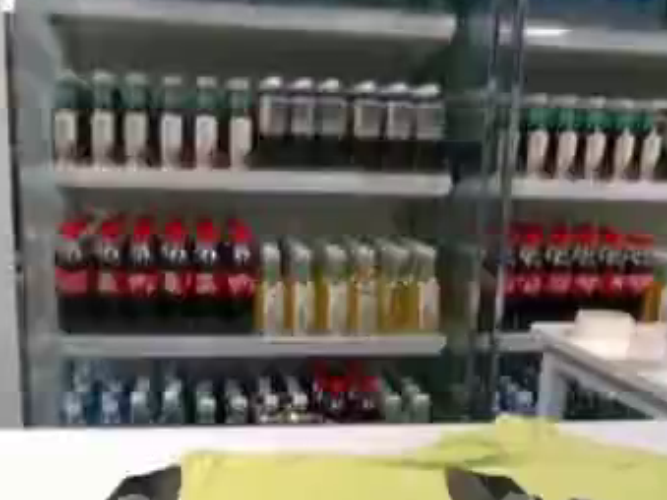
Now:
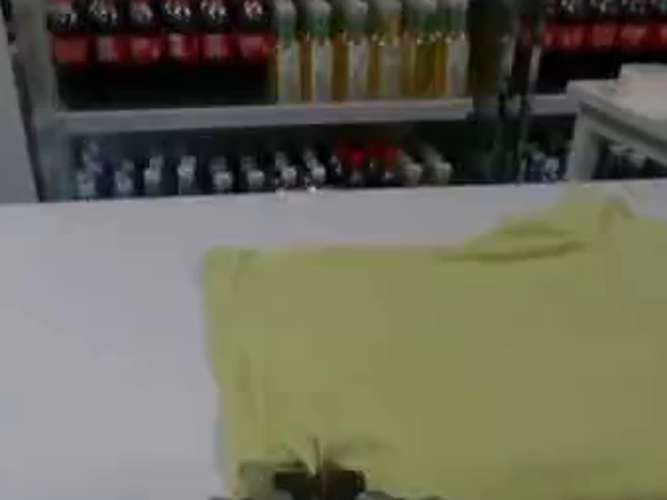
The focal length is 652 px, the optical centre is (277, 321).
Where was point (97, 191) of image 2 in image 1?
[83, 412]
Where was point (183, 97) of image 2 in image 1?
[174, 326]
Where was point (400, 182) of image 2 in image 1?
[378, 411]
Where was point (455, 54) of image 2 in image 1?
[426, 296]
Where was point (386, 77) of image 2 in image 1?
[364, 314]
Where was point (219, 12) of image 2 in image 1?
[211, 255]
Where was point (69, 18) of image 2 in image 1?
[75, 254]
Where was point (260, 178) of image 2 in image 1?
[243, 404]
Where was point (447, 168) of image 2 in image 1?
[425, 399]
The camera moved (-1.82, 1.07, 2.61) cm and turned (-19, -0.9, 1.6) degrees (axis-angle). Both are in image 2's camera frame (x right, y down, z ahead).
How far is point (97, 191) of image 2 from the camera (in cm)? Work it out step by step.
Same point in image 1: (83, 412)
Lens distortion: small
Without the rotation = (83, 412) rotated by (19, 0.9, -1.6) degrees = (92, 199)
Disparity in y = 199 - 191 = 8 px, too small to triangulate
Depth by eye ≈ 141.8 cm
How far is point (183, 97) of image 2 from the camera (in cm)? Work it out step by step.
Same point in image 1: (174, 326)
Lens distortion: small
Without the rotation = (174, 326) rotated by (19, 0.9, -1.6) degrees = (176, 105)
Disparity in y = 105 - 97 = 8 px, too small to triangulate
Depth by eye ≈ 135.0 cm
